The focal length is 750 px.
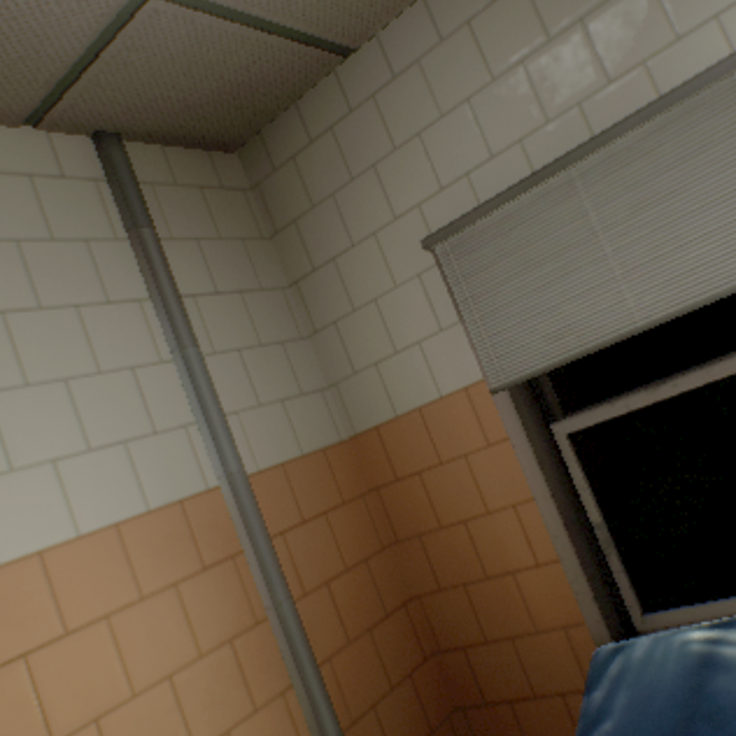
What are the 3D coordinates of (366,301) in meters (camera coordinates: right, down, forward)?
(0.01, -0.29, 3.21)

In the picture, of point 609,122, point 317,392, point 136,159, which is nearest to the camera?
point 609,122

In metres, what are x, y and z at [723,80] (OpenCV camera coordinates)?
(1.09, -0.88, 2.16)

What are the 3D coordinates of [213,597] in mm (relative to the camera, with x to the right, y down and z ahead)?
(-515, 776, 2628)

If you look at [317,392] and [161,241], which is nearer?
[161,241]

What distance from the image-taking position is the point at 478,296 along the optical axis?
279 cm

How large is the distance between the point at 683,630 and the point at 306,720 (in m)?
1.42

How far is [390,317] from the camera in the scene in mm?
3152

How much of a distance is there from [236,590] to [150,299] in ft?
3.67

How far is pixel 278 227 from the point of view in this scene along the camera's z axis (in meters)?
3.46

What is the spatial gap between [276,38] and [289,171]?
2.30ft

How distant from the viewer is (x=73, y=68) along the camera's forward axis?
2.55 meters

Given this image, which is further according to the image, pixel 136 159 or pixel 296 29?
pixel 136 159

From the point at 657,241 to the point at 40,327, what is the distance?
6.69ft

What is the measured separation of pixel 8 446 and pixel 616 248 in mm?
2005

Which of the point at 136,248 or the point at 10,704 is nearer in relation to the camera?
the point at 10,704

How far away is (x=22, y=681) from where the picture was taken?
7.00 feet

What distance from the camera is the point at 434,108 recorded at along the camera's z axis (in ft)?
9.42

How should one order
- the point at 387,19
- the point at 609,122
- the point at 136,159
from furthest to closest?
1. the point at 136,159
2. the point at 387,19
3. the point at 609,122

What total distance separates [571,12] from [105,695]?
263 cm

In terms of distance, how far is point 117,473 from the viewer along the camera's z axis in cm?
254

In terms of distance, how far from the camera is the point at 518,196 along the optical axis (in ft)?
8.52

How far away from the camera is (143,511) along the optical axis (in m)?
2.56
